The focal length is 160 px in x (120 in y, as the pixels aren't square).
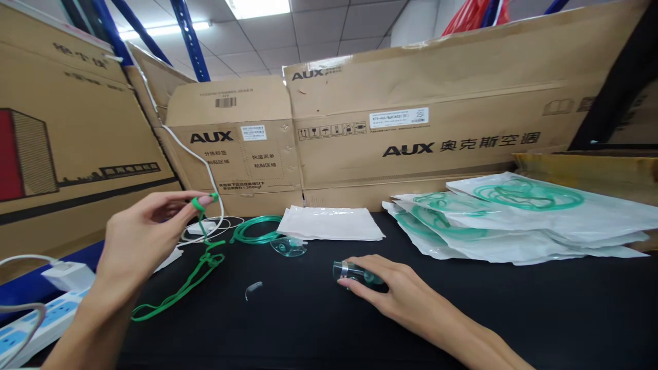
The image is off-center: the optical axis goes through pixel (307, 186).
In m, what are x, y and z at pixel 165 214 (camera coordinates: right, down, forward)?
(-0.195, 0.052, 0.223)

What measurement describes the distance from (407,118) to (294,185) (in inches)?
14.82

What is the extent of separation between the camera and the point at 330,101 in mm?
420

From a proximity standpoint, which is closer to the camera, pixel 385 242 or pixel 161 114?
pixel 385 242

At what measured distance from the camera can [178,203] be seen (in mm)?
232

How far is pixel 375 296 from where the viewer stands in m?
0.205

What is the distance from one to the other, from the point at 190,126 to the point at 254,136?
0.174 metres

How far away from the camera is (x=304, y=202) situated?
1.732ft

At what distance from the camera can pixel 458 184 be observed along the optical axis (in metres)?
0.444

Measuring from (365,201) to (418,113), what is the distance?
0.337 m

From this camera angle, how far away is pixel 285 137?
0.444 metres

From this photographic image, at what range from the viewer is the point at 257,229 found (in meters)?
0.464

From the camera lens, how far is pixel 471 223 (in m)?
0.279

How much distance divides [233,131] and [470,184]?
0.668m

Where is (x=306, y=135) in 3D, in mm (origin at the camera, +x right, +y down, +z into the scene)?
(-3, -185, 445)

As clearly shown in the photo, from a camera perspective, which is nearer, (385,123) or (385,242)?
(385,242)

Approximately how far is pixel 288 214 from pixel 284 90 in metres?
0.457

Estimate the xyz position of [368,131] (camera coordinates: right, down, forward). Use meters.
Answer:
(0.158, -0.188, 0.423)

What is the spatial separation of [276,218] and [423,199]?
15.94 inches

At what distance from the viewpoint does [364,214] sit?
48.6cm

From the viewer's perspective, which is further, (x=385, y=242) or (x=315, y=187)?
(x=315, y=187)
